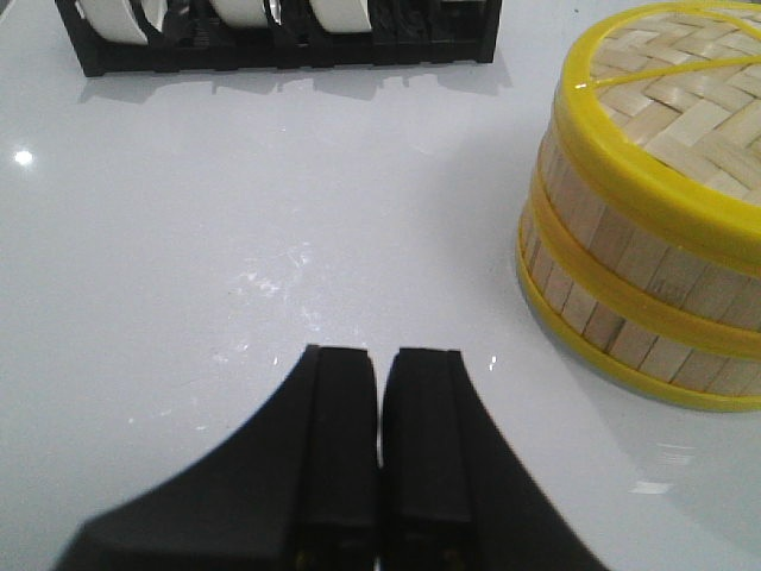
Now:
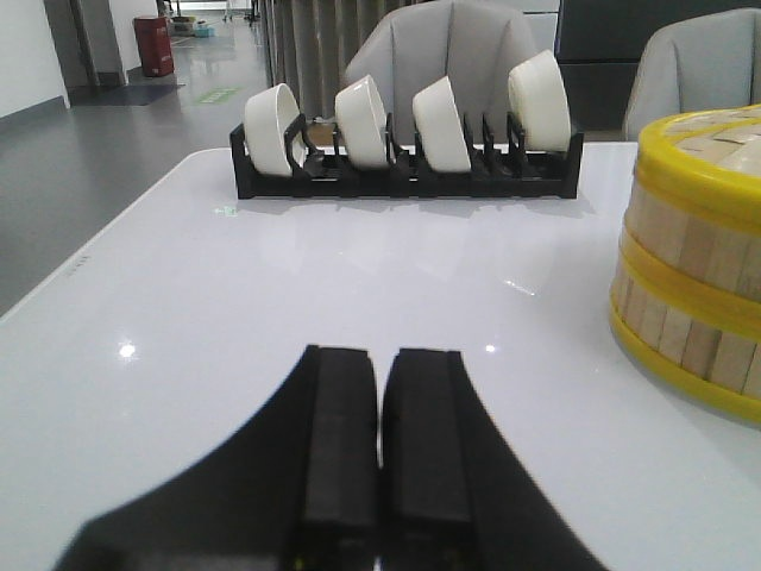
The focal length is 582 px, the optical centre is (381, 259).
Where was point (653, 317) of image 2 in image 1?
[559, 285]
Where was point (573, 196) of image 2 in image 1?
[490, 60]
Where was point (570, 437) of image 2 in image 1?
hidden
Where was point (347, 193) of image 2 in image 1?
[223, 64]
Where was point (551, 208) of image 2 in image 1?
[464, 80]
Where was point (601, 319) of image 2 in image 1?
[507, 256]
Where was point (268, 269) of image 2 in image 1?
[133, 199]
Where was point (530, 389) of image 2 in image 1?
hidden
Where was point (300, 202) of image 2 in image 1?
[165, 80]
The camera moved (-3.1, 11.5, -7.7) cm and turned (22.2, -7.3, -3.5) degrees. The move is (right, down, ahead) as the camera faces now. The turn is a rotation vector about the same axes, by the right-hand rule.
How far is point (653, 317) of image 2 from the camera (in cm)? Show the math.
Same point in image 1: (559, 285)
Lens distortion: small
Corrected for the turn = (559, 285) rotated by (-22.2, 7.3, 3.5) degrees = (659, 552)
Shift in y = 552 − 317 = 235 px
Pixels from centre = 552 − 259 = 293 px
Depth = (focal length × move down − pixels from centre × move ahead) ÷ shift = (582 × 11.5 − 293 × (-7.7)) ÷ 235 = (6693 − (-2256.1)) ÷ 235 = 8949.1 ÷ 235 = 38.1 cm
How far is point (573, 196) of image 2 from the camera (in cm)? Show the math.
Same point in image 1: (490, 60)
Lens distortion: small
Corrected for the turn = (490, 60) rotated by (-22.2, 7.3, 3.5) degrees = (567, 299)
Shift in y = 299 − 196 = 103 px
Pixels from centre = 299 − 259 = 40 px
Depth = (focal length × move down − pixels from centre × move ahead) ÷ shift = (582 × 11.5 − 40 × (-7.7)) ÷ 103 = (6693 − (-308)) ÷ 103 = 7001 ÷ 103 = 68.0 cm
